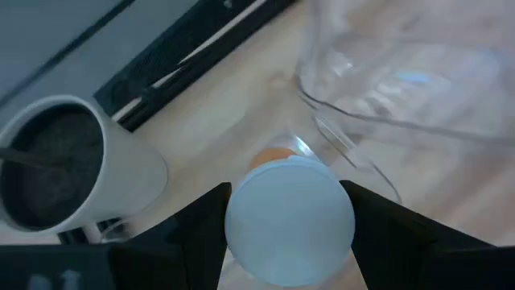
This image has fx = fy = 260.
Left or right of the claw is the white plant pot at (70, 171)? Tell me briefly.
From what I can see, left.
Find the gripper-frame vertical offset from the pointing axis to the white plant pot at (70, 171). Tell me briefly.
You'd move 4.8 centimetres down.
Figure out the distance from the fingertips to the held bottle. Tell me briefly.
approx 2.6 centimetres
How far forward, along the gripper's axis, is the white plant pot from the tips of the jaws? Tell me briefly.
Still 12.3 centimetres.
